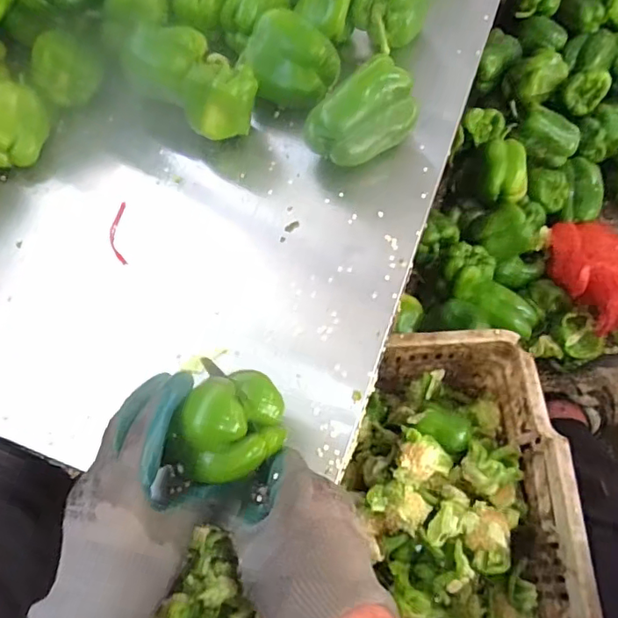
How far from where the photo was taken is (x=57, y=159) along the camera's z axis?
63.3 cm

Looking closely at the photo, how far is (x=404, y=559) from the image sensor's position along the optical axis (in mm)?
583

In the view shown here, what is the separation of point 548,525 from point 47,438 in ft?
1.68

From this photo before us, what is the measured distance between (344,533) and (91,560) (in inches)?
6.20

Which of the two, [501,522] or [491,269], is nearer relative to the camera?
[501,522]

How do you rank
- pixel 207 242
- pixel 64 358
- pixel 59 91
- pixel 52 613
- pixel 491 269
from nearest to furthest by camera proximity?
pixel 52 613
pixel 64 358
pixel 207 242
pixel 59 91
pixel 491 269

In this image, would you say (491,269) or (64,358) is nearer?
(64,358)

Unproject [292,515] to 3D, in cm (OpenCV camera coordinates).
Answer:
(-1.0, 13.2, 35.1)

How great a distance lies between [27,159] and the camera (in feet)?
2.02

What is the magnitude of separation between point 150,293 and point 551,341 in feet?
2.05

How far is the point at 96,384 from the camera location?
19.84 inches

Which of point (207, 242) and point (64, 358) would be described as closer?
point (64, 358)

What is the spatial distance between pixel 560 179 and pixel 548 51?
10.16 inches

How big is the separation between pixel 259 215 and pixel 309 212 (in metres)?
0.05

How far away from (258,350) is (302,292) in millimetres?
71

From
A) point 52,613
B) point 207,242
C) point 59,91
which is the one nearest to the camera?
point 52,613

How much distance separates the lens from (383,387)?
2.427 feet

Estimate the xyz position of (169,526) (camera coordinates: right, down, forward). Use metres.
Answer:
(-0.094, 0.146, 0.370)

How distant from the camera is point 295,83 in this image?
0.61m

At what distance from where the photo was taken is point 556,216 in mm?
933

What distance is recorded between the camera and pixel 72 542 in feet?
1.15

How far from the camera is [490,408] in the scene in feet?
2.24

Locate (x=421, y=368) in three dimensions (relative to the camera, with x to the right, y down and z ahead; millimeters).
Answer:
(142, 75, 693)
